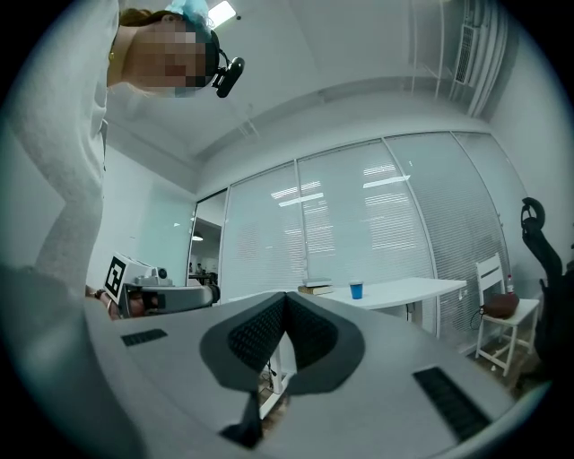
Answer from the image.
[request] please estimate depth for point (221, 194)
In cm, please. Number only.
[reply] 219.4
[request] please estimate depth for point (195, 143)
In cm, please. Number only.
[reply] 224.5
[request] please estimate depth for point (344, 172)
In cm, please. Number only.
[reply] 131.3
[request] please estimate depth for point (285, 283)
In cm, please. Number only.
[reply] 119.8
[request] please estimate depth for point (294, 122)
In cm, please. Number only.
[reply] 190.0
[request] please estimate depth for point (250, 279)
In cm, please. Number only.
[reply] 135.6
